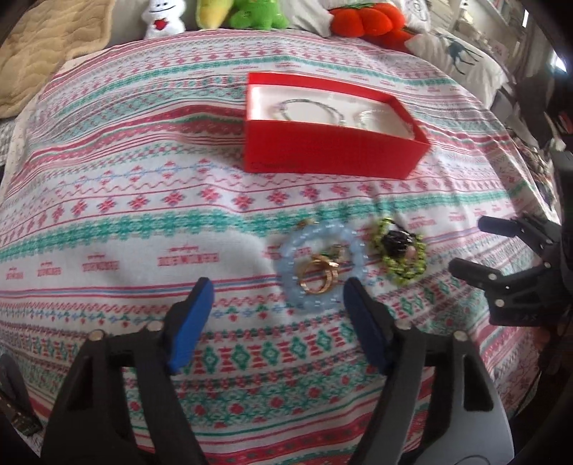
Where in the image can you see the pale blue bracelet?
(357, 253)

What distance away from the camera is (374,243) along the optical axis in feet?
0.548

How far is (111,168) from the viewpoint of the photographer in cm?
15.2

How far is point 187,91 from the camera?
0.220 m

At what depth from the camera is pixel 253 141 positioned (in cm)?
15.9

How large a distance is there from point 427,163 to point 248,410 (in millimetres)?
318

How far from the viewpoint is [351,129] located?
15.3 centimetres

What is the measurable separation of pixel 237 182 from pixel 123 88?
0.978 feet

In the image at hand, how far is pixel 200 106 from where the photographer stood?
20.9 cm

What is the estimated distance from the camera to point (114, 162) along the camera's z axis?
157 mm

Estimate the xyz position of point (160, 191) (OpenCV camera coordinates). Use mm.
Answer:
(-90, -27, 153)

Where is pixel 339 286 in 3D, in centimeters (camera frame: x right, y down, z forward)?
(4.4, 4.3, 14.7)

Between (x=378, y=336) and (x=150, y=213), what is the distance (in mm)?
155

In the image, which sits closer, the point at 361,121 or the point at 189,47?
the point at 361,121

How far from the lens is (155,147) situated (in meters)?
0.171

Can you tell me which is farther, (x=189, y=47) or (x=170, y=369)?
(x=189, y=47)

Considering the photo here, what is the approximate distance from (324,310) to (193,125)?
21.1 centimetres

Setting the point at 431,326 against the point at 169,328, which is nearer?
the point at 169,328
